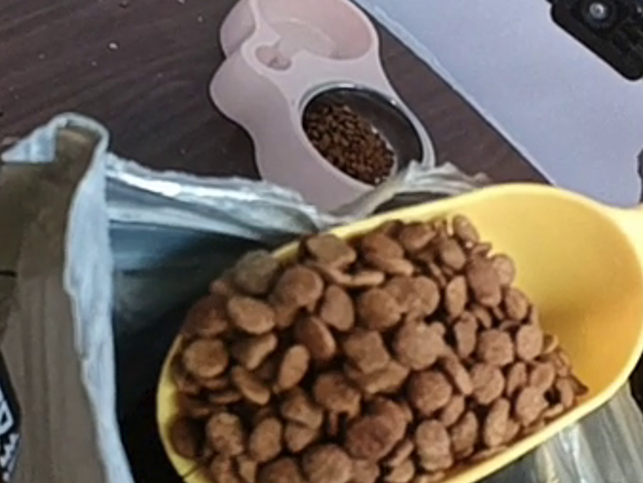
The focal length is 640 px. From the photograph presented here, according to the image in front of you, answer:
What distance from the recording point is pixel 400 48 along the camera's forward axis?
28.87 inches

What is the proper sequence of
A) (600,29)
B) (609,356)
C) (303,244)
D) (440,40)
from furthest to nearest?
(440,40)
(600,29)
(609,356)
(303,244)

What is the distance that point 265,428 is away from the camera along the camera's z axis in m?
0.107

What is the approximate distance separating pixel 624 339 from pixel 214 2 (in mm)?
602

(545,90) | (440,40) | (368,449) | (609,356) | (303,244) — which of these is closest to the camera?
(368,449)

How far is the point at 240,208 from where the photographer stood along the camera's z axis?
12.3 centimetres

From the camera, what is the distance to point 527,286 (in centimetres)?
16.6

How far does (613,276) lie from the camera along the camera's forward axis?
0.154 m

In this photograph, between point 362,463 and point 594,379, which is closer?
point 362,463

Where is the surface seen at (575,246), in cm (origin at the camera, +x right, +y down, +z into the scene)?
(6.6, 0.1, 15.8)

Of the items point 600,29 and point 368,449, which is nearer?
point 368,449

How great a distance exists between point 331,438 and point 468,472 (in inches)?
1.10

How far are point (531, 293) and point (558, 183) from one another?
0.651 m

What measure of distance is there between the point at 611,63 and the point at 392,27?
58.5 centimetres

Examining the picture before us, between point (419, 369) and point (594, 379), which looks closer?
point (419, 369)

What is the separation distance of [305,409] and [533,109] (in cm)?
71.2

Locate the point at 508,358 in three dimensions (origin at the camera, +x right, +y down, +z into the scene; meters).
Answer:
(0.039, 0.024, 0.127)

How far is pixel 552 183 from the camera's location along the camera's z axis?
2.525 feet

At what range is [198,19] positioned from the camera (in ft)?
2.033

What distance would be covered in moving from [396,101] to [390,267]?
18.61 inches

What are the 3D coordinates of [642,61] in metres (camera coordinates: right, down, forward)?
(0.132, -0.076, 0.236)

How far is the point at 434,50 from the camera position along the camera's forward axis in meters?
0.789

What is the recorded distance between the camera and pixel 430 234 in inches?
5.32
